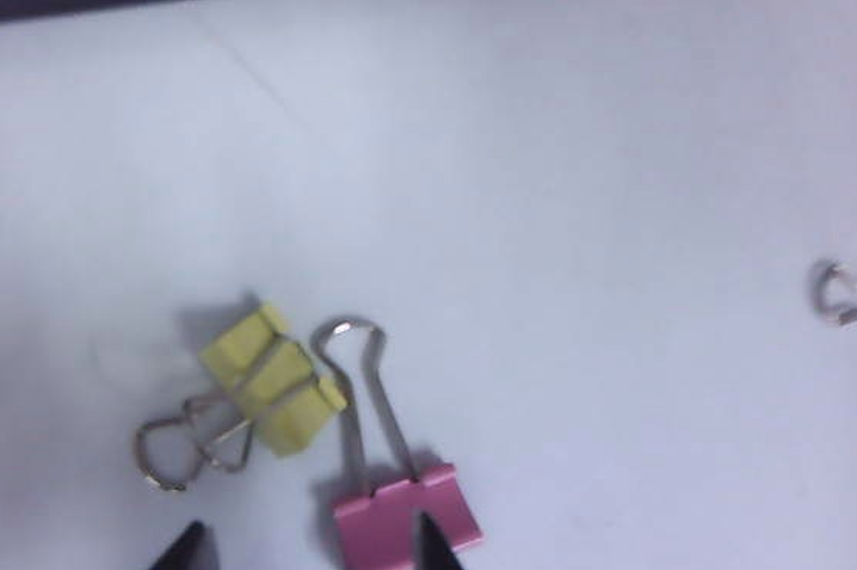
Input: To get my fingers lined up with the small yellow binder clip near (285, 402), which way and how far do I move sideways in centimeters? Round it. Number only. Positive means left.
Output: 1
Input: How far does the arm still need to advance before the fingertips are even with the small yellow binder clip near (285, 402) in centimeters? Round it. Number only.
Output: 3
